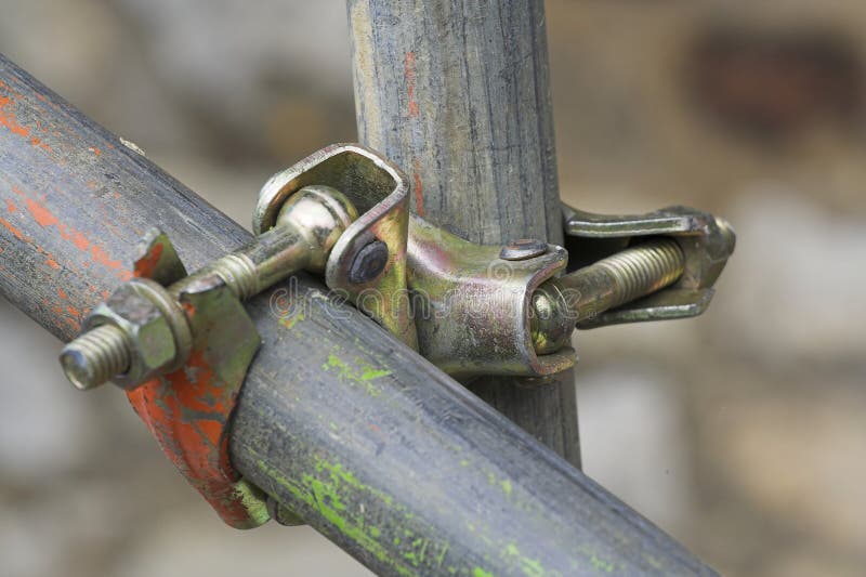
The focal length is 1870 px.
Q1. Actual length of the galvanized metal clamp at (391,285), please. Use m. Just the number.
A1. 0.171

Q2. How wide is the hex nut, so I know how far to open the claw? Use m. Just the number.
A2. 0.021

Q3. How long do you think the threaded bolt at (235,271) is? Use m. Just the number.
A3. 0.079

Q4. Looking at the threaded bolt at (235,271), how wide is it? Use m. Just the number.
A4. 0.011

